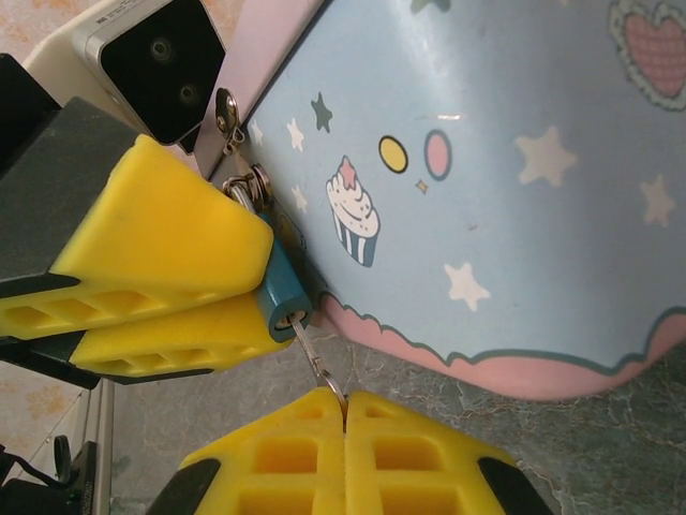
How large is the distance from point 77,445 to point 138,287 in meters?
0.57

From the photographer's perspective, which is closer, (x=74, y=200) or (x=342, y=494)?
(x=342, y=494)

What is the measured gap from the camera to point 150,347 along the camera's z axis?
10.6 centimetres

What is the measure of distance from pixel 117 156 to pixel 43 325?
0.136 ft

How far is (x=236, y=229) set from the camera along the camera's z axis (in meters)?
0.09

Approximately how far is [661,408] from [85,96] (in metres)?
0.21

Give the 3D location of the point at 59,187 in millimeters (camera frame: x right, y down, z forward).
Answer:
(-61, -14, 89)

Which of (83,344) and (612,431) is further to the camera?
(612,431)

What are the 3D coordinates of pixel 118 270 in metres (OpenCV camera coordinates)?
(-0.044, 0.003, 0.080)

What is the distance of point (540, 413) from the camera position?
5.88 inches

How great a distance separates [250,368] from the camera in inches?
12.48

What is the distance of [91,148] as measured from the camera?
0.09m

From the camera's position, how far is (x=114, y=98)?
0.15 meters

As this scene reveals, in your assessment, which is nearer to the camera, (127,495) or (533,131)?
(533,131)

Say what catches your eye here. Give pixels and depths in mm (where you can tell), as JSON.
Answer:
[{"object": "tin", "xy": [515, 215], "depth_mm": 48}, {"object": "key", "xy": [317, 359]}, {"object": "padlock", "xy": [287, 292], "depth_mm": 91}, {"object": "silvery shackle", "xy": [243, 197]}]

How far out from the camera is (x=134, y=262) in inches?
3.19

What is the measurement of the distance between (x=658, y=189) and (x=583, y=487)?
118mm

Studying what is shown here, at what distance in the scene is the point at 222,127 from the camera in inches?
4.41
